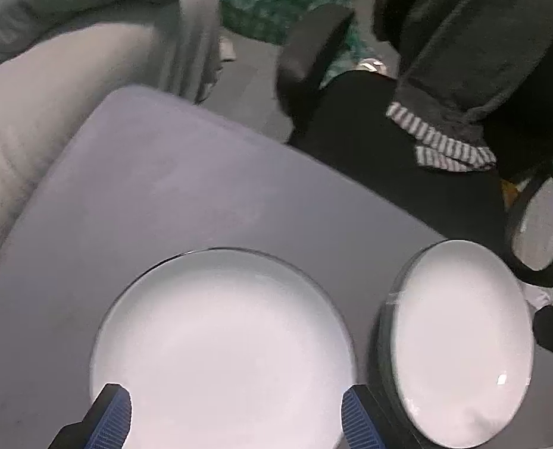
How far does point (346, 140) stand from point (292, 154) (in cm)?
34.8

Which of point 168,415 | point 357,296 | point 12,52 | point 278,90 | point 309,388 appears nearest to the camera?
point 168,415

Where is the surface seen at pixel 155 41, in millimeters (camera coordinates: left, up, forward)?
(264, 441, 749)

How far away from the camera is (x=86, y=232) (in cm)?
25.3

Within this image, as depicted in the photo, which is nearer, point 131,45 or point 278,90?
point 278,90

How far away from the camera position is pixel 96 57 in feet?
2.07

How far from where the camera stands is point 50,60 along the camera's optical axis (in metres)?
0.59

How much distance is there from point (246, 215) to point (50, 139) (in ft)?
1.64

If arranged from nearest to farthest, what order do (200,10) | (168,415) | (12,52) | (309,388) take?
(168,415)
(309,388)
(12,52)
(200,10)

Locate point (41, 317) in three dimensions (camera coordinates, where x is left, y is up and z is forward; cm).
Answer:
(17.2, -6.2, 22.1)

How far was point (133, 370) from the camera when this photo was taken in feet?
0.71

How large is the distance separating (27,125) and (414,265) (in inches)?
25.79

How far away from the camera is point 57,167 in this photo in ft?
0.87

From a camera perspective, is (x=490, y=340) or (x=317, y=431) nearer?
(x=317, y=431)

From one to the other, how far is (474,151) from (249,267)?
0.66m

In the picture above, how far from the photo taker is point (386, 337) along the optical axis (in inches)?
9.77

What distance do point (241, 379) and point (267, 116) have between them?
43.35 inches

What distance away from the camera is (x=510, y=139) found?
2.308 ft

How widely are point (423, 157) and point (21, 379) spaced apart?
71.5 cm

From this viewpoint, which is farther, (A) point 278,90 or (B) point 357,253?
(A) point 278,90

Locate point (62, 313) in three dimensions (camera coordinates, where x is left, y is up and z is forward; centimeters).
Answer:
(15.5, -6.0, 22.7)

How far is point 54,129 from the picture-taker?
0.57 metres

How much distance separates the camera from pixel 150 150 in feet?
0.96
